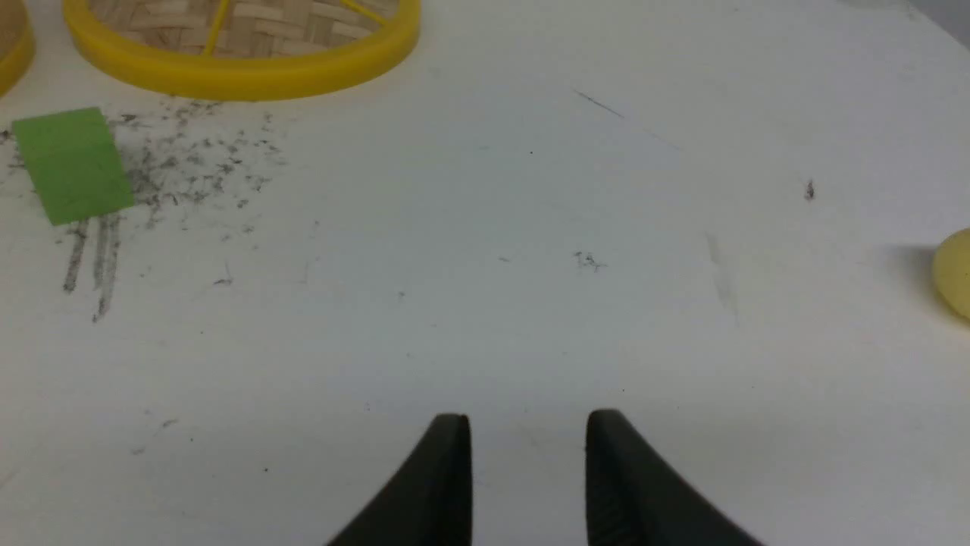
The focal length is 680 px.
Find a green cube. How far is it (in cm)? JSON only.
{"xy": [72, 162], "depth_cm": 25.8}
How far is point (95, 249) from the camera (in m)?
0.27
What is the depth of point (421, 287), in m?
0.27
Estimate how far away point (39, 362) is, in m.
0.23
